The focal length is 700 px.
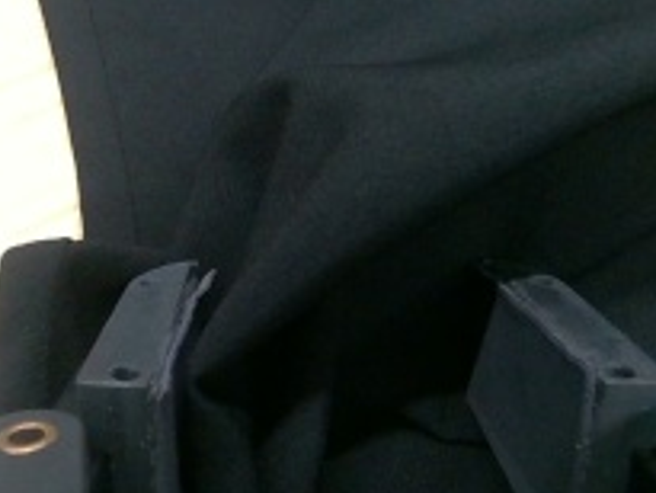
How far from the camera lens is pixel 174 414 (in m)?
0.08

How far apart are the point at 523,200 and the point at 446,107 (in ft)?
0.07

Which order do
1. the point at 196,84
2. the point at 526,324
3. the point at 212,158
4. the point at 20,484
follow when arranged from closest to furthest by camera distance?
the point at 20,484, the point at 526,324, the point at 212,158, the point at 196,84

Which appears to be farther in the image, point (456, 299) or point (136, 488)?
point (456, 299)

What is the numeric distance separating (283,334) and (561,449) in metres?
0.04

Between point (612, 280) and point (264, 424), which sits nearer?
point (264, 424)

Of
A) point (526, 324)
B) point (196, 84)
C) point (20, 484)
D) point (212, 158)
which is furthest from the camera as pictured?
point (196, 84)

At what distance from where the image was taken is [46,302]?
0.303 feet

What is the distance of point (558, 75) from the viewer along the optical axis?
3.75 inches

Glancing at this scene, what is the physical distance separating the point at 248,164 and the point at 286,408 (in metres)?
0.04

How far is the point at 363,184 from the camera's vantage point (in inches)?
3.43

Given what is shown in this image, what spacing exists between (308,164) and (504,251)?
0.110 ft

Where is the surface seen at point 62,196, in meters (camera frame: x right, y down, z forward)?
(-0.053, -0.010, 0.135)

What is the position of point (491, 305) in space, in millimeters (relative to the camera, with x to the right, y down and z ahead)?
(22, 8, 98)

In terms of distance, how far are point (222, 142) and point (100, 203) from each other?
26 mm

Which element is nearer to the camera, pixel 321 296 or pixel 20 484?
pixel 20 484

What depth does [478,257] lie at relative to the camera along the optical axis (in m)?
0.10

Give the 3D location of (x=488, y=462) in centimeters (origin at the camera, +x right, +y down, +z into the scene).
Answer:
(2.2, 3.0, 9.7)

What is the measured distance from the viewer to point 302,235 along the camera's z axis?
0.09 m

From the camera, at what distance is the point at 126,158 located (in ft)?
0.41

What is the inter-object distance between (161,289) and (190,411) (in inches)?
0.66

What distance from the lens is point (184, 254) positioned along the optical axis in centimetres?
10.4

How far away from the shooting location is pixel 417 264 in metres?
0.10
